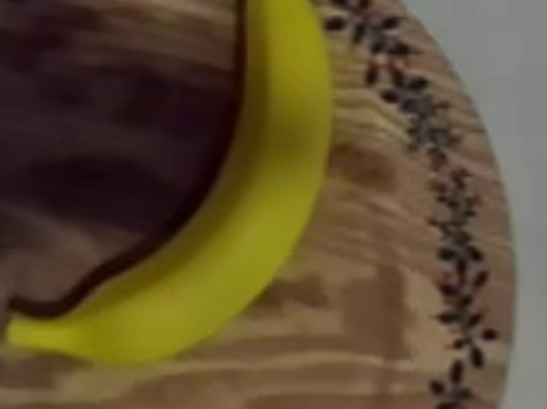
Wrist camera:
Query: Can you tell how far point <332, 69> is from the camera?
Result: 32.6 centimeters
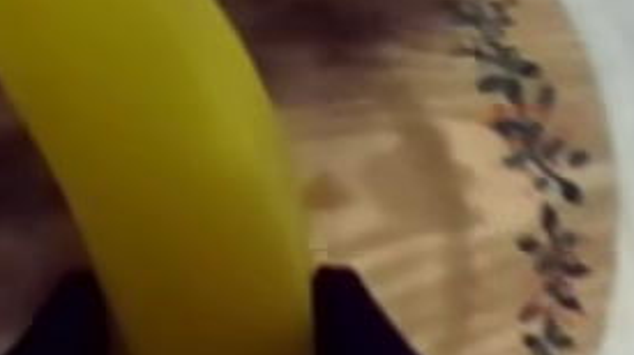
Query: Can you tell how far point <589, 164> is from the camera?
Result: 25.0 centimeters
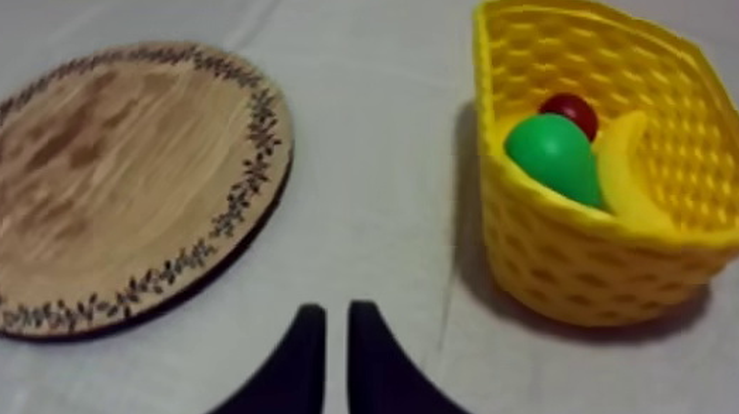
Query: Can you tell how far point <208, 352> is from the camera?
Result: 28.4 centimeters
